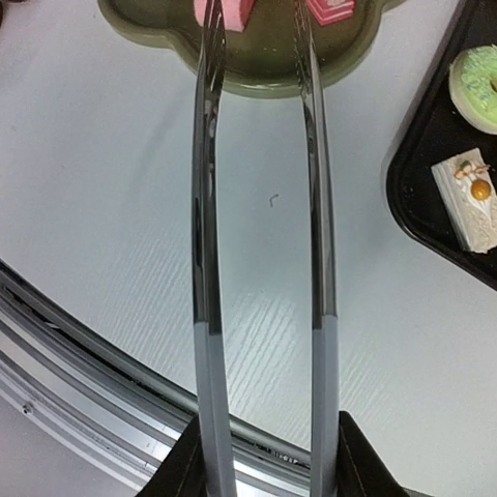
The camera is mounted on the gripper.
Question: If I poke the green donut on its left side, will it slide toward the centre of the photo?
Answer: no

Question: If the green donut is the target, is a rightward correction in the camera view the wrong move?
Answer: no

